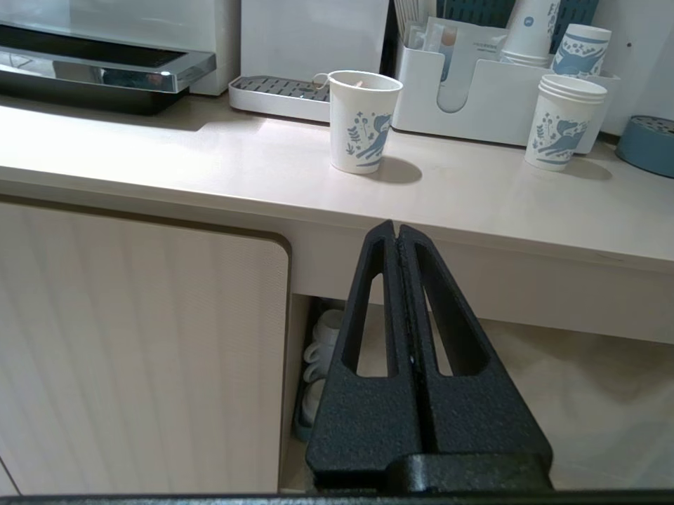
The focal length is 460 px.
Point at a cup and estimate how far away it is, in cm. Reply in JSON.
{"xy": [570, 97], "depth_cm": 51.5}
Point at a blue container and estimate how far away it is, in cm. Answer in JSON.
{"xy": [670, 148], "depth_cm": 59.4}
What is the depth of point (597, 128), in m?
0.611
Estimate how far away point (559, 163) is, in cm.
56.5
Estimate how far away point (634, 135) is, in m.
0.627
